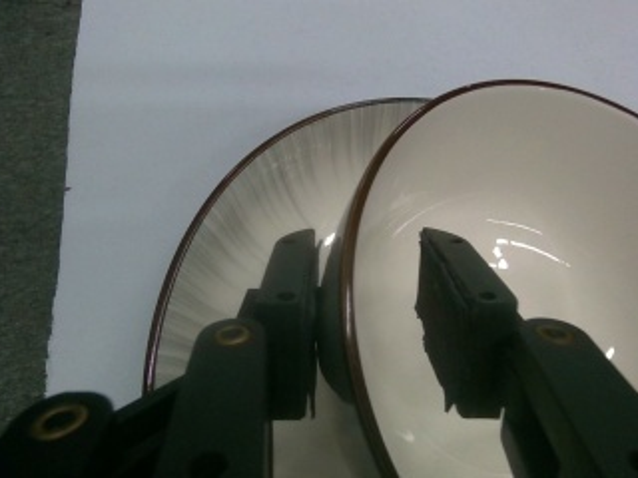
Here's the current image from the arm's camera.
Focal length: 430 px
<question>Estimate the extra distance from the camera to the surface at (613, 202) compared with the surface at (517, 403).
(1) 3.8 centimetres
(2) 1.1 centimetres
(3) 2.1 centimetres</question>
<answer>(1) 3.8 centimetres</answer>
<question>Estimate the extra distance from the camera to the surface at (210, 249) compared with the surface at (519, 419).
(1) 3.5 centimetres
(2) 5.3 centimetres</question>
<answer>(2) 5.3 centimetres</answer>
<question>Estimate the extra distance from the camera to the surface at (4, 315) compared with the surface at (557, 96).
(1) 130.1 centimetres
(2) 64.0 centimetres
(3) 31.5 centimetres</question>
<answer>(2) 64.0 centimetres</answer>
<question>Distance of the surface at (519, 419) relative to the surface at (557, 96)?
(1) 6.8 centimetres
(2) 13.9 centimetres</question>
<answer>(1) 6.8 centimetres</answer>
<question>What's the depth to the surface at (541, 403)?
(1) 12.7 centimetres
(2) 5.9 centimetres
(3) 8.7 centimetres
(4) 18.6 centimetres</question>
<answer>(2) 5.9 centimetres</answer>
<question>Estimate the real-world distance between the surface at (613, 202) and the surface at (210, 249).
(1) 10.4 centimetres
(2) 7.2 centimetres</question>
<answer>(1) 10.4 centimetres</answer>
